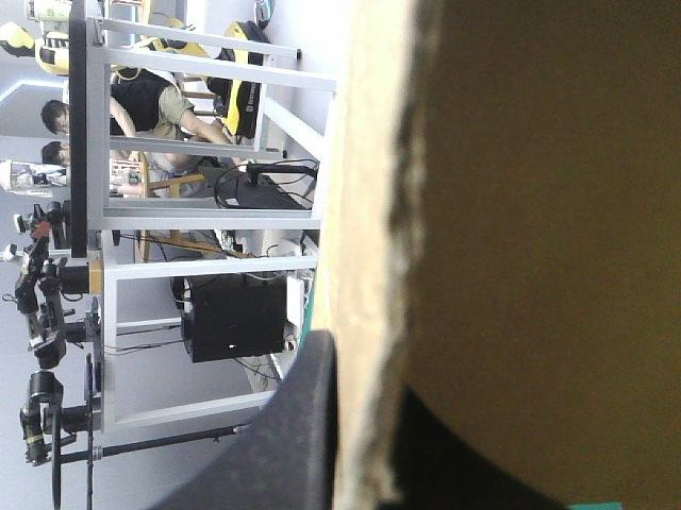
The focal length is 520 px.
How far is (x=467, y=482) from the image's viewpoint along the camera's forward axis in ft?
0.204

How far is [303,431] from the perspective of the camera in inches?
3.01

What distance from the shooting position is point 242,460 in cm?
7.0

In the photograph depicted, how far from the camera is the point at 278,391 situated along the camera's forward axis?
0.292ft

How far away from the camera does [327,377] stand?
0.306 ft

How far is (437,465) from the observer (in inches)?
2.62

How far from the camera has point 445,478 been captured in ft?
0.208

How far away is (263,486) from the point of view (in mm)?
63
